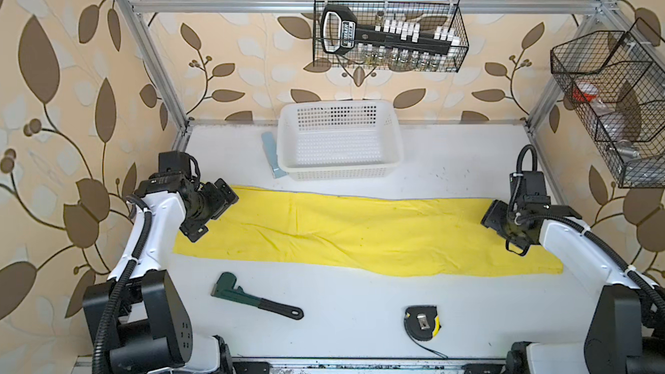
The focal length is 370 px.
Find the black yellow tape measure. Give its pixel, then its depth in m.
(423, 323), 0.803 m
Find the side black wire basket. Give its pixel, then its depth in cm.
(631, 93), 81.7 cm
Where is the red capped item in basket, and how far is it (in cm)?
(585, 91), 82.1 cm
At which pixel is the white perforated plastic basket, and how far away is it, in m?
(315, 139), 1.190 m
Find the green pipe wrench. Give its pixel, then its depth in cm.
(226, 287), 86.7 cm
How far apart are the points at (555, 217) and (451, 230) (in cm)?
37.2
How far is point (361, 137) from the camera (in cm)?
119.3
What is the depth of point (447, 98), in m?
1.19
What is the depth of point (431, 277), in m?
0.90
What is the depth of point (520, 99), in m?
1.19
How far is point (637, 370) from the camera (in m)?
0.42
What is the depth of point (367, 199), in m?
1.03
